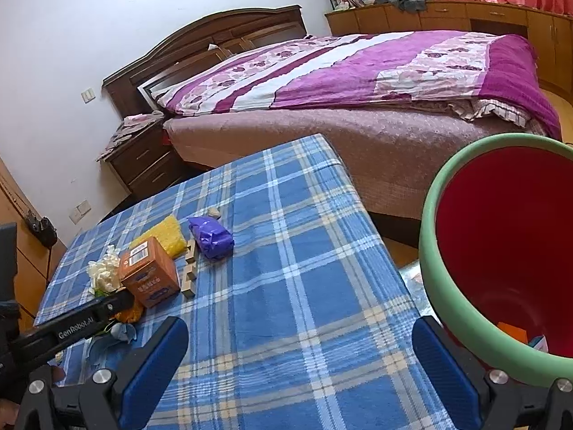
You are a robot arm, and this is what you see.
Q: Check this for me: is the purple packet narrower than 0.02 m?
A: nope
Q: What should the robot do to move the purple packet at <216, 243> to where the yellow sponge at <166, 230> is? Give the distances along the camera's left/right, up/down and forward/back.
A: 0.086 m to the left, 0.014 m up, 0.059 m forward
